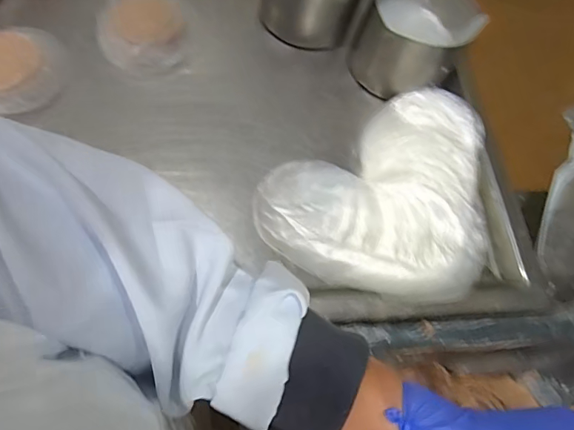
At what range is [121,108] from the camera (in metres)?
0.508

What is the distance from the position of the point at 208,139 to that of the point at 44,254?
0.354m

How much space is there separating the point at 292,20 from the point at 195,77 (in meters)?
0.158

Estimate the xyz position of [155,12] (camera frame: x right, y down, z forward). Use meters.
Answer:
(-0.173, -0.265, 0.519)

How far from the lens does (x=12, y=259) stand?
0.568 feet

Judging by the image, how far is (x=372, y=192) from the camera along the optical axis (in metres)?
0.501

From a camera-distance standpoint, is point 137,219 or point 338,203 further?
point 338,203

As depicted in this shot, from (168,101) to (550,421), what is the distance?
1.589ft

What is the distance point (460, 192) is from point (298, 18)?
0.311m

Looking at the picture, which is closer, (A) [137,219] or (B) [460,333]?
(A) [137,219]

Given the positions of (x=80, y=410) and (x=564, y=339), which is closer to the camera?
(x=80, y=410)

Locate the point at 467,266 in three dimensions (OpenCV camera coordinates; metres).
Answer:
(0.200, 0.055, 0.479)

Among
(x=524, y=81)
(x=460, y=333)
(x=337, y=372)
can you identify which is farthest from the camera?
(x=524, y=81)

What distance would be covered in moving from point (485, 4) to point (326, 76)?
1.738 m

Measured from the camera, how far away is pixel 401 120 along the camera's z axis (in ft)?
1.732

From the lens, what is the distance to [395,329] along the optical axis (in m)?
0.437

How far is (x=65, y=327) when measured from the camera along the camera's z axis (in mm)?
198

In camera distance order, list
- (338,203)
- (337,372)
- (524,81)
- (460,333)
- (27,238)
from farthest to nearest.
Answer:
(524,81)
(338,203)
(460,333)
(337,372)
(27,238)

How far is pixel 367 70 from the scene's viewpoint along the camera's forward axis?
1.823 ft

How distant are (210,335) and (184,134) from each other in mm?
316

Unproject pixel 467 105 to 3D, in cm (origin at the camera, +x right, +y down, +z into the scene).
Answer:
(24.0, -14.7, 55.6)

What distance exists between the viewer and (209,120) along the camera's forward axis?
0.528 meters

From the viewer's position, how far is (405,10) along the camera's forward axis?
57.3 centimetres
